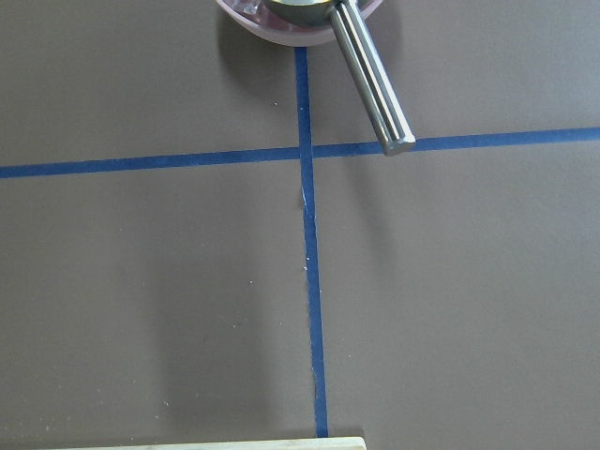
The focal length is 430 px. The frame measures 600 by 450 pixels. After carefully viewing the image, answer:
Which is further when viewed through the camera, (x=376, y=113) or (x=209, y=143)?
(x=209, y=143)

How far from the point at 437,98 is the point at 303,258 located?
16.8cm

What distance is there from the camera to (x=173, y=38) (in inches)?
14.06

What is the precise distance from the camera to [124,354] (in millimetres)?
360

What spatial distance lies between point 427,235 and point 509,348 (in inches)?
4.38

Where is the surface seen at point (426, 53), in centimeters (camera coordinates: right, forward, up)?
(10.1, 35.0, 13.7)

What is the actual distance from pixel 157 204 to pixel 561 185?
12.86 inches

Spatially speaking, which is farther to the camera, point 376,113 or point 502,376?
point 502,376

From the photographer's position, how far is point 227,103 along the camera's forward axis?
356mm

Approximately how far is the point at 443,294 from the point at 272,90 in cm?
21.7

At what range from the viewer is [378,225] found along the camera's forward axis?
351 millimetres

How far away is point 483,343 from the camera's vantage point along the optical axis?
0.348 m

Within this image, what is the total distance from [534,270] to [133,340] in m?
0.332

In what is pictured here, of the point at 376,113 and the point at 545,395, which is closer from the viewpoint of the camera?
the point at 376,113

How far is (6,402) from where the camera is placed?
0.364 metres

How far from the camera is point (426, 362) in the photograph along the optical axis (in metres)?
0.350

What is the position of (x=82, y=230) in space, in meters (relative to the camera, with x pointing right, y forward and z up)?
(-0.182, 0.361, -0.005)

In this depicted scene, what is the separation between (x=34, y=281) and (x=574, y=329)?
44.4 centimetres

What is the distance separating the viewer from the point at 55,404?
1.188 feet

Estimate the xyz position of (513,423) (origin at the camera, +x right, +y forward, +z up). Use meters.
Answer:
(0.171, 0.348, -0.161)

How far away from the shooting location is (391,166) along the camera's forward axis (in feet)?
1.151
